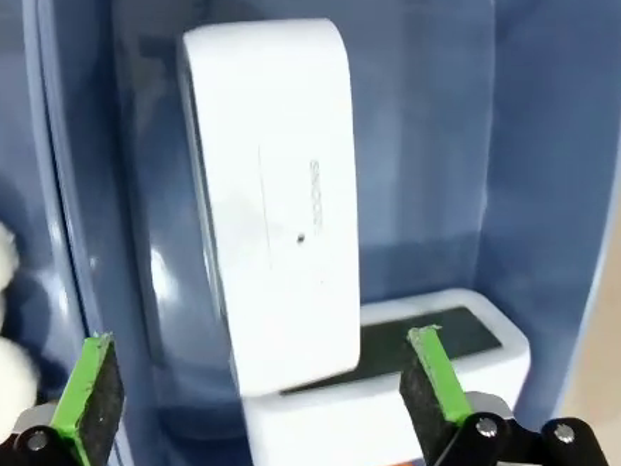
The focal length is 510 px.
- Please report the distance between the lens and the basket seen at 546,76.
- 0.21 meters.
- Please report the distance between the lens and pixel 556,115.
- 0.21 meters.
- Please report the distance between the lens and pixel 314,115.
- 0.15 meters.
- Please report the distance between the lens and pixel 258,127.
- 0.14 meters.
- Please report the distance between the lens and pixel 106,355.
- 0.13 meters.
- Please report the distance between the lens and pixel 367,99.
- 0.23 meters.
